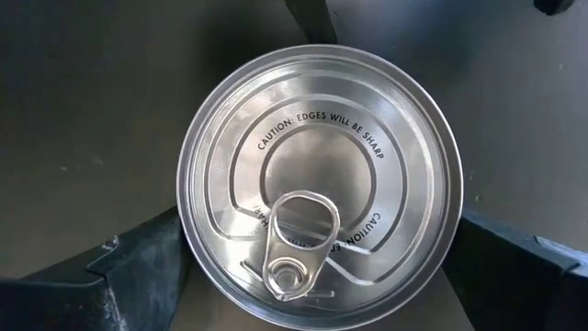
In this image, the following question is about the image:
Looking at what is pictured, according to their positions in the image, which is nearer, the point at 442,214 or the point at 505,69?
the point at 442,214

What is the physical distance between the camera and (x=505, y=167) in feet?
0.362

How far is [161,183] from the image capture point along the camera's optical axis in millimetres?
112

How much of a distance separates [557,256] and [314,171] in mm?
61

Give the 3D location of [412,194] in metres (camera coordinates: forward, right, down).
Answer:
(0.088, 0.036, 0.008)

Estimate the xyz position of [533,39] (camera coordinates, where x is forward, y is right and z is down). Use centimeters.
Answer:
(11.4, 9.3, -4.9)

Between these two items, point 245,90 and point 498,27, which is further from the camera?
point 498,27

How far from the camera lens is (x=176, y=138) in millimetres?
113

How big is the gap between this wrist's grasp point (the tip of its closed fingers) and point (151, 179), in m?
0.065

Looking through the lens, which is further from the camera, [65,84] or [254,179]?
[65,84]

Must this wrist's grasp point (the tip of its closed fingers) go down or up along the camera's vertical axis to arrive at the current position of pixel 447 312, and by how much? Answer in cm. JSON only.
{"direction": "down", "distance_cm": 3.4}

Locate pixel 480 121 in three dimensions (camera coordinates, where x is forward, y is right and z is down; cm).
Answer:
(11.2, 7.1, -1.7)

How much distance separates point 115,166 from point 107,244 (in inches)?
2.00

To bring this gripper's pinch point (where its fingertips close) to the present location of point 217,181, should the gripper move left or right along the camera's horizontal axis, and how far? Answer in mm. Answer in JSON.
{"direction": "left", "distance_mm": 34}

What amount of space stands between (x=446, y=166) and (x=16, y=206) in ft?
0.498

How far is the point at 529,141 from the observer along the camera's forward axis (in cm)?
11.1

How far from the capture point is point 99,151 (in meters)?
0.113

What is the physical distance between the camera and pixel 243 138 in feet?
0.307

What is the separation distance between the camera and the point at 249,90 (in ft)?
0.298

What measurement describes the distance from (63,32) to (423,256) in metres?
0.155

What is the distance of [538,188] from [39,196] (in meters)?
0.187

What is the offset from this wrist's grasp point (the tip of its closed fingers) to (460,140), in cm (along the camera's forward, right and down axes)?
(0.2, 5.3, -2.8)

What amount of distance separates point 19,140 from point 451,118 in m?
0.165

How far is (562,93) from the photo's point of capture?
0.368ft

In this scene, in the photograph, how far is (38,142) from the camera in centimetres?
11.3
